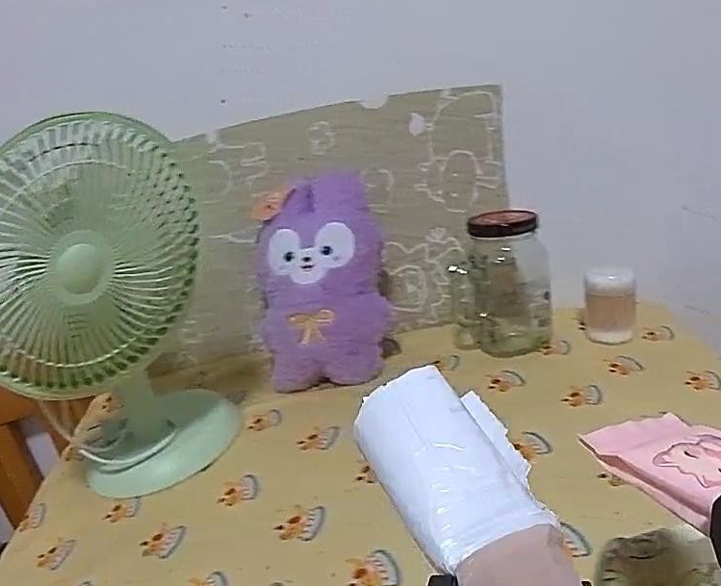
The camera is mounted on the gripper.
Along the camera's viewing axis, the white plastic-wrapped tissue pack near column 450, row 471 is 12.7 cm out.
The camera is separated from point column 488, row 529 by 11.1 cm.
Comparing point column 651, row 203 with point column 152, row 486, the object at greater depth is point column 651, row 203.
The Euclidean distance from the white plastic-wrapped tissue pack near column 450, row 471 to point column 143, row 79 measures 63.8 cm.
The depth at point column 143, row 79 is 62.2 cm.
